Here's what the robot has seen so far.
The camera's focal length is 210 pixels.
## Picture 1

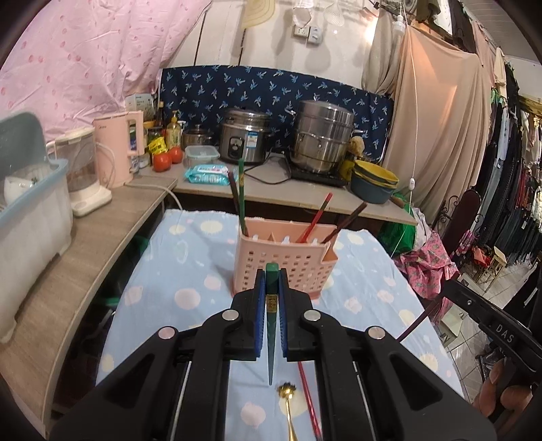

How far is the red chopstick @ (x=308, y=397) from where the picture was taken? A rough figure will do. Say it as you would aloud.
Twenty-three centimetres
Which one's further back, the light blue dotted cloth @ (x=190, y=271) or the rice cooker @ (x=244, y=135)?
The rice cooker
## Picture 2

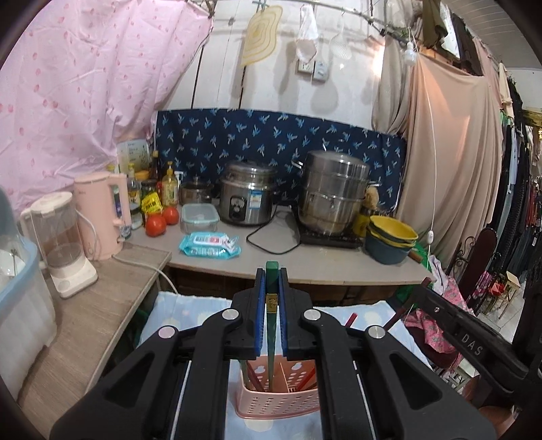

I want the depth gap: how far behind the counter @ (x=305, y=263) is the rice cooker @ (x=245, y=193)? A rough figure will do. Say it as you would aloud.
Twelve centimetres
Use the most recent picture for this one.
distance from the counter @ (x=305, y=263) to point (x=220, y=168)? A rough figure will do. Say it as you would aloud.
Seventy centimetres
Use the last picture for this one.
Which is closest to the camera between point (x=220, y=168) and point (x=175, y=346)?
Point (x=175, y=346)
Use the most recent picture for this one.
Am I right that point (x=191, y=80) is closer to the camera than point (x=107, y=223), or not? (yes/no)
No
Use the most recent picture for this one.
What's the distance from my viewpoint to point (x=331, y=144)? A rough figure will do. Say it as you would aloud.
One hundred four centimetres
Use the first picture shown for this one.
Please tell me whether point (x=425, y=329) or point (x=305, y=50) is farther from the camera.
Point (x=305, y=50)
